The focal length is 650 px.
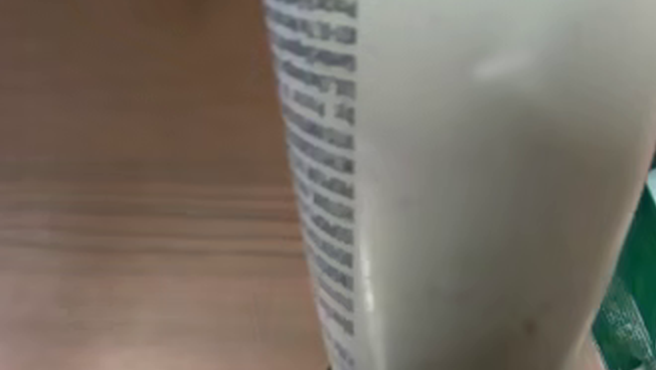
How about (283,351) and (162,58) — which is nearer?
(162,58)

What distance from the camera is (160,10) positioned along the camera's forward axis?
11.89 inches

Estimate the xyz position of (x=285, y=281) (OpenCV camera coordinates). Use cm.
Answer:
(-1.9, 4.7, 33.0)

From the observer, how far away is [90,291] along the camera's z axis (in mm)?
371

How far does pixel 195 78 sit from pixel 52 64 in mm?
75

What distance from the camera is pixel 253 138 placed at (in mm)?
308

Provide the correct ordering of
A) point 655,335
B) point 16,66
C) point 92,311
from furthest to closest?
point 92,311 → point 16,66 → point 655,335

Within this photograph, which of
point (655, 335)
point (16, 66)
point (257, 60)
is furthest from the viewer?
point (16, 66)

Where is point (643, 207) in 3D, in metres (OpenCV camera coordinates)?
(0.115, 0.009, 0.223)

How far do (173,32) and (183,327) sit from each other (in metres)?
0.153

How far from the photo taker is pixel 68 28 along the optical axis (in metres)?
0.321

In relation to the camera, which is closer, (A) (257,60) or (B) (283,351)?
(A) (257,60)

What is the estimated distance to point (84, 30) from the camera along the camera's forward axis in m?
0.318

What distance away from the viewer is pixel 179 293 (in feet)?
1.158

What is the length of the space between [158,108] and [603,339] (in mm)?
222

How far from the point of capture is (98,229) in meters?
0.355

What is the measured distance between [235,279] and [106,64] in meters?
0.120

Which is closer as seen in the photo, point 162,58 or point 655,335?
point 655,335

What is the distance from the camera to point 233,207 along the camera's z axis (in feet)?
1.065

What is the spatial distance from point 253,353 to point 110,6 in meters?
0.184

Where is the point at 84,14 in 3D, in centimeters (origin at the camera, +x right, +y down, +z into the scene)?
(-11.1, -8.0, 31.5)

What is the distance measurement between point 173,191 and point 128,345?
97 mm

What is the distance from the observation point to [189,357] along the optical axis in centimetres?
36.5
